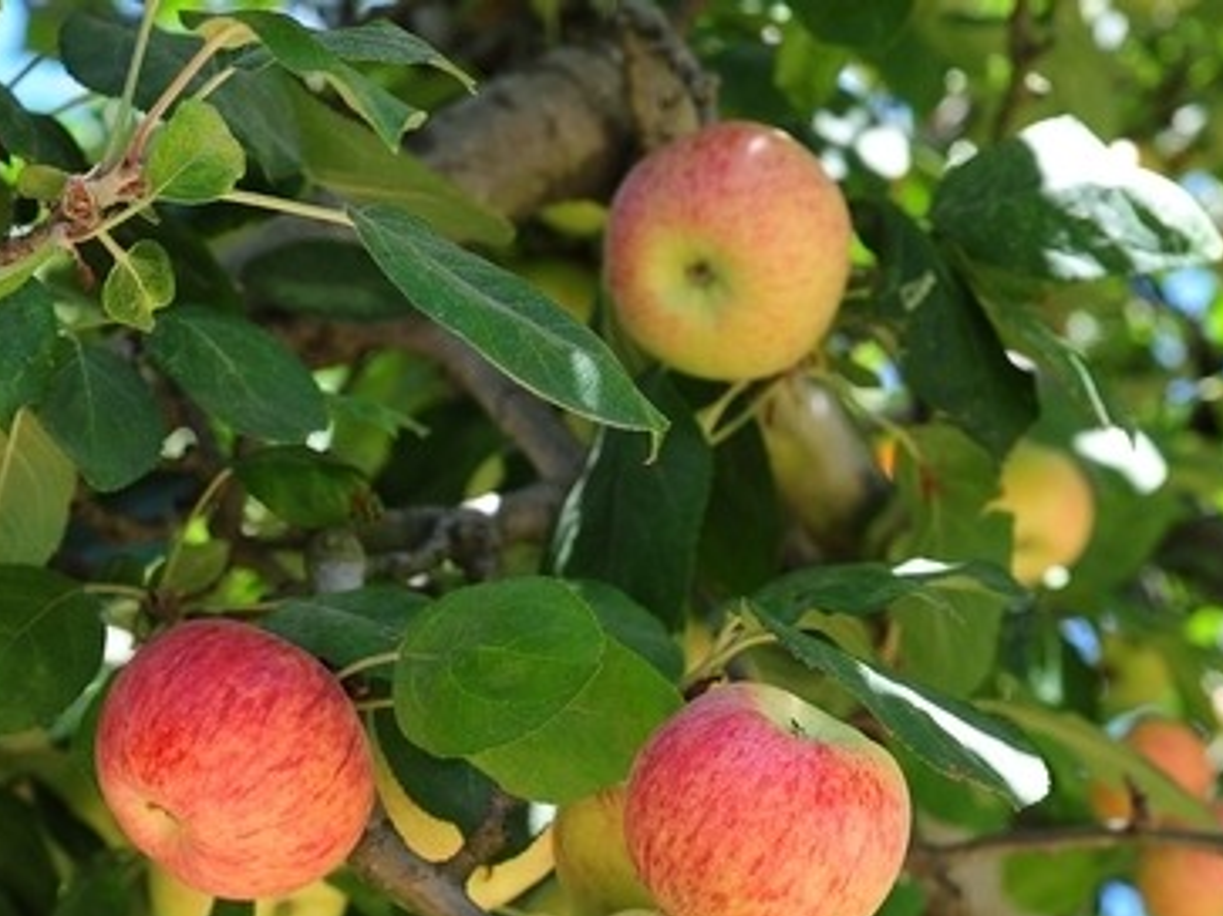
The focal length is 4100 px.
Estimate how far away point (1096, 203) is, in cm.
123.2
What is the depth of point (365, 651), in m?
1.038
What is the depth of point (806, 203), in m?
1.258
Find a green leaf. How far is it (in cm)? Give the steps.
Pixel: (507, 321)
Endpoints: (352, 210), (662, 429)
Size in the image = √((662 - 352)² + (429 - 210)²) = 380 px
True size ≈ 8.7 cm
Distance from the camera = focal length × true size / size in the image = 4100 × 8.7 / 380 = 93.9 cm
